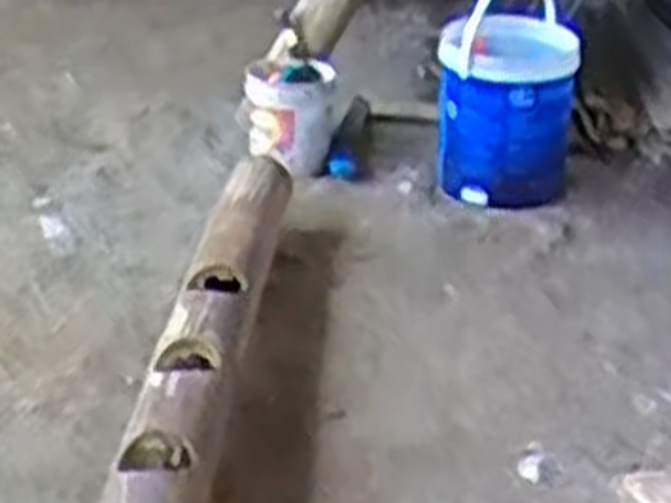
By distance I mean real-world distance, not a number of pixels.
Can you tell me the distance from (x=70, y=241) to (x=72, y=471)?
50.5 cm

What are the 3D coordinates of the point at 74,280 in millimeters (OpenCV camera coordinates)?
(-291, 33, 1608)

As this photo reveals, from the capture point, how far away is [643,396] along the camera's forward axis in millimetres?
1339

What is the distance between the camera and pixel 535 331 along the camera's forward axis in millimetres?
1455

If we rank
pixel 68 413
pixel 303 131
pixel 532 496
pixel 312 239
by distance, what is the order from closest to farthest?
pixel 532 496
pixel 68 413
pixel 312 239
pixel 303 131

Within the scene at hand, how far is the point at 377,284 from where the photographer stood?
1.558m

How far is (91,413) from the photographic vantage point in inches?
52.57

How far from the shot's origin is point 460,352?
1445 mm

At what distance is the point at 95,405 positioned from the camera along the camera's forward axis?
134.6cm

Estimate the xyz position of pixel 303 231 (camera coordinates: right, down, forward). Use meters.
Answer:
(-0.038, -0.023, 1.678)

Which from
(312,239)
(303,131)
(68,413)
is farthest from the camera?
(303,131)

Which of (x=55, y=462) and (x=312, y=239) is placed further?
(x=312, y=239)

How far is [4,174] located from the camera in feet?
6.125

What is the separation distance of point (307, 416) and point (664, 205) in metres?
0.750

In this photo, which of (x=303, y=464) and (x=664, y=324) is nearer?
(x=303, y=464)

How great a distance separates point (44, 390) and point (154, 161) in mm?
629

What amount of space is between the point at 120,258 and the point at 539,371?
21.36 inches

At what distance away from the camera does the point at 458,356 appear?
1.436m

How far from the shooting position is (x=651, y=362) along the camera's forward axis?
146.6 cm

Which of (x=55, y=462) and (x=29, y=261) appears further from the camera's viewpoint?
(x=29, y=261)

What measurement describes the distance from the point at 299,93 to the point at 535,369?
0.603 metres

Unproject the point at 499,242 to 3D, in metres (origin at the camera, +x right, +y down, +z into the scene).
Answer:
(0.199, -0.010, 1.701)

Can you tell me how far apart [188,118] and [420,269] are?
609 mm
